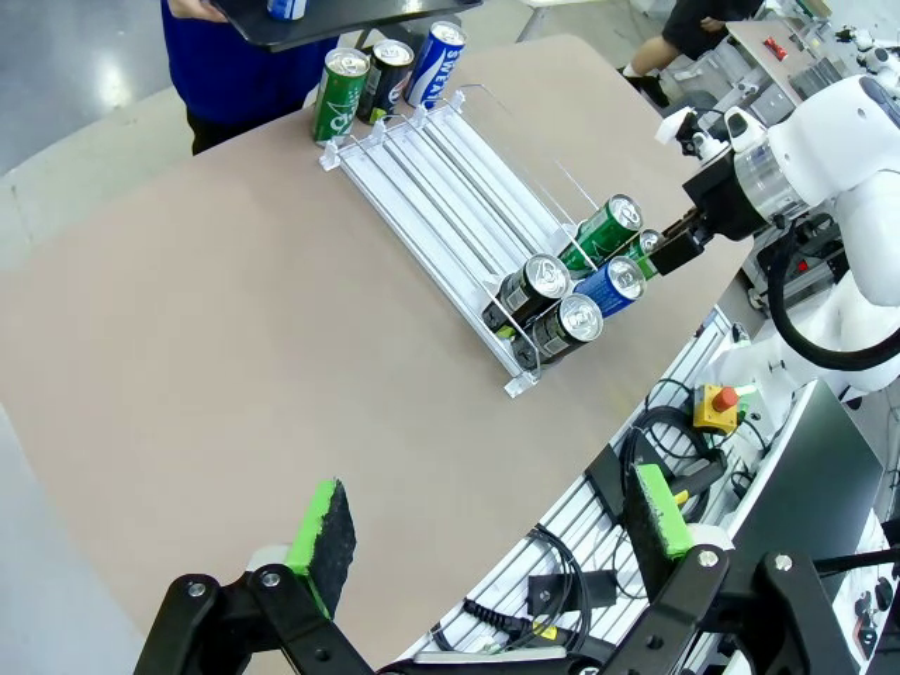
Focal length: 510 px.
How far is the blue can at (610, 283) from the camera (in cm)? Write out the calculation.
True size: about 5.0 cm
Edges: (600, 269), (628, 306)
Size in the image = sqrt((628 - 600)^2 + (306 - 269)^2) = 46 px
Distance = focal length * true size / size in the image = 510 * 5.0 / 46 = 55.4 cm
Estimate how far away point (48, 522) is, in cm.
43.4
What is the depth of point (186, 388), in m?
0.465
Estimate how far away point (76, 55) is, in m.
1.413
